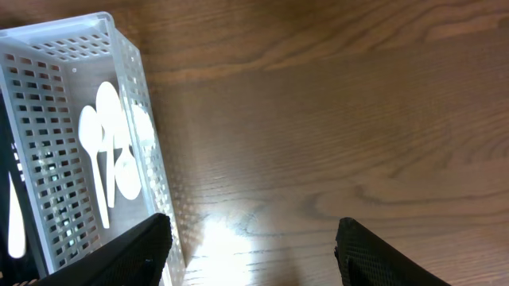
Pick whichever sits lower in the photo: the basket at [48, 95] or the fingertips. The fingertips are lower in the photo.
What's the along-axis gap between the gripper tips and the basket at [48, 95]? Counting only the direction the gripper points, the basket at [48, 95] is ahead of the jaw tips by 22.9 centimeters.
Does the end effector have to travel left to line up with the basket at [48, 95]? Yes.
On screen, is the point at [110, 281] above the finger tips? No.
